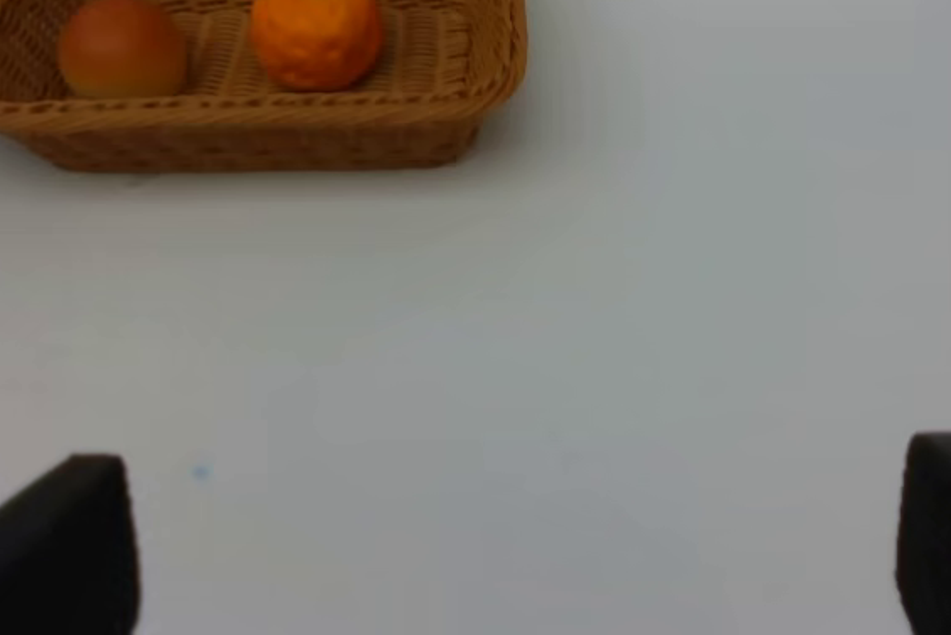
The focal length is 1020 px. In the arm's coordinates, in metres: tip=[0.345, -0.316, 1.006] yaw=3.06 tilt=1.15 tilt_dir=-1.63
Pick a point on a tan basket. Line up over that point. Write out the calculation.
Tan basket: pixel (448, 123)
Spot straight below the gripper: below the image
Offset right in the image ≈ -0.020 m
Offset up in the image ≈ 0.320 m
Image right, in the arm's axes = (cos(yaw), sin(yaw)) = (cos(3.06), sin(3.06)) = (-0.997, 0.082)
Image up, in the arm's axes = (-sin(yaw), cos(yaw)) = (-0.082, -0.997)
Move = offset right × image right + offset up × image up = -0.020 × (-0.997, 0.082) + 0.320 × (-0.082, -0.997) = (-0.006, -0.321) m
Goal = tip + move = (0.345, -0.316) + (-0.006, -0.321) = (0.339, -0.637) m
Length of the move = √((-0.006)² + (-0.321)²) = 0.321 m
Lined up to begin with (within 0.02 m)? 0.321 ≥ 0.02, so no
